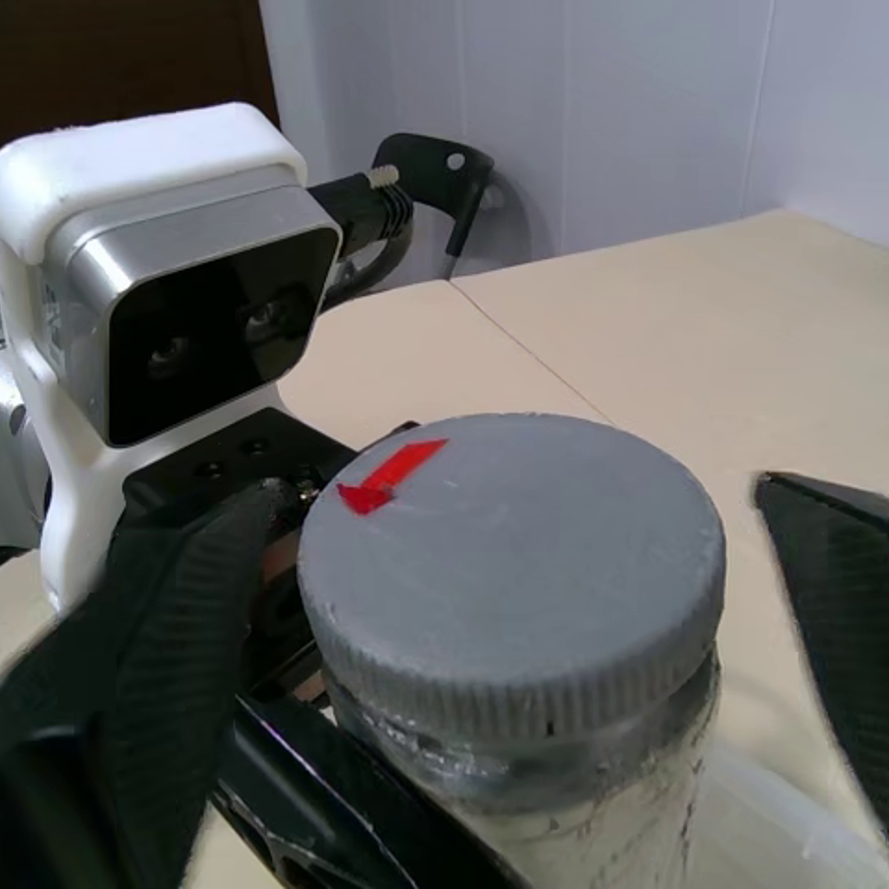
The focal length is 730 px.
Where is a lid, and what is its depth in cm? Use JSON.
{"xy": [519, 588], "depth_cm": 7.4}
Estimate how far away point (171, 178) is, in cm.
10.4
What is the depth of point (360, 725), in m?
0.08
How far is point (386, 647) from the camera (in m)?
0.07
